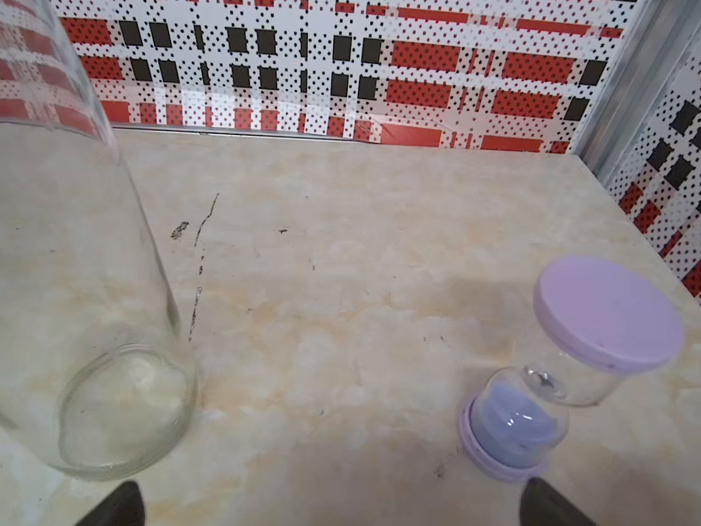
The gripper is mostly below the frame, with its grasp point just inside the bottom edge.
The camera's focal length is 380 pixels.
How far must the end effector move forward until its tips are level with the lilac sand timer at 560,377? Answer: roughly 48 mm
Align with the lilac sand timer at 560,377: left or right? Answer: right
